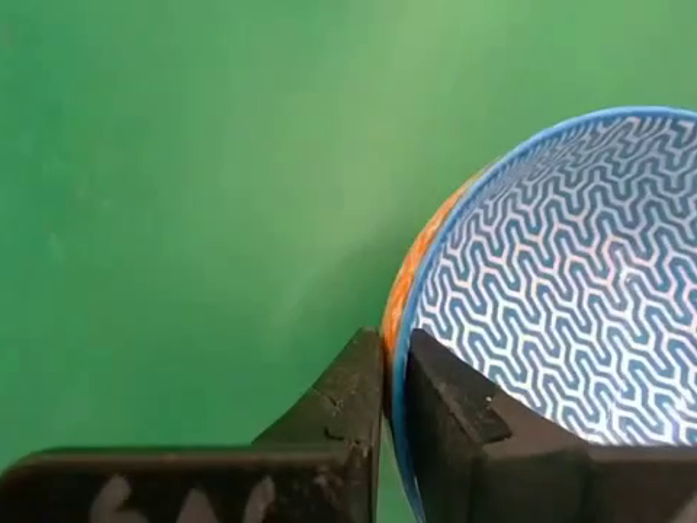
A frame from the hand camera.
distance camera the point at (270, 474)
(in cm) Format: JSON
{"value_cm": 3.5}
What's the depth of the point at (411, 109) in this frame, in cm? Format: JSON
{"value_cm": 19.7}
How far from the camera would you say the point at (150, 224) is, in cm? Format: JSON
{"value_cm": 17.2}
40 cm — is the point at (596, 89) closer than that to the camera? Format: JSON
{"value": true}
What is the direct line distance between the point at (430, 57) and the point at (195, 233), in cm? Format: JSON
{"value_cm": 12.3}
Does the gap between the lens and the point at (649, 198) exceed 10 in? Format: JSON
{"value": false}
